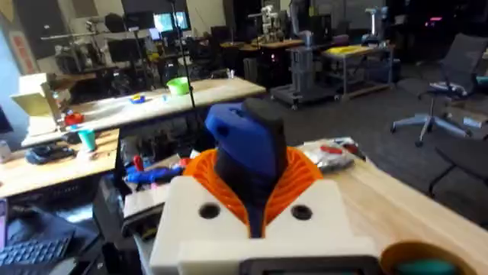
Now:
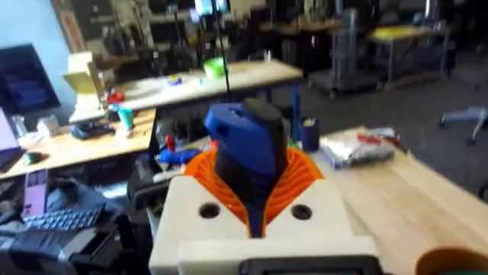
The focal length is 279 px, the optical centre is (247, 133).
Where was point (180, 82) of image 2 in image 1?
[143, 100]
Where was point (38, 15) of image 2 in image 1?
out of view
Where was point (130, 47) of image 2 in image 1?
[87, 66]
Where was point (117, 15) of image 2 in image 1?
[71, 33]
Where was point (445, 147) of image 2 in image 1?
[397, 152]
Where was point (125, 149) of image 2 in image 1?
[89, 171]
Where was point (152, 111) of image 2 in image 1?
[116, 130]
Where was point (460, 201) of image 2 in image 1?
[412, 199]
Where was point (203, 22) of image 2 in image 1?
[164, 40]
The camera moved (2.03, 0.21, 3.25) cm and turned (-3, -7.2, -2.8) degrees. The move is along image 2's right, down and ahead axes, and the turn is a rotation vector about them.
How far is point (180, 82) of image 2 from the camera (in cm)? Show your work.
Same point in image 1: (143, 100)
Lens distortion: small
Corrected for the turn = (143, 100) rotated by (3, 7.2, 2.8) degrees = (183, 83)
Disparity in x = 183 - 180 = 3 px, too small to triangulate
Depth ≈ 241.5 cm
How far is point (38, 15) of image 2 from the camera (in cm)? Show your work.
Same point in image 1: out of view, so can't triangulate
Depth ≈ 208.0 cm
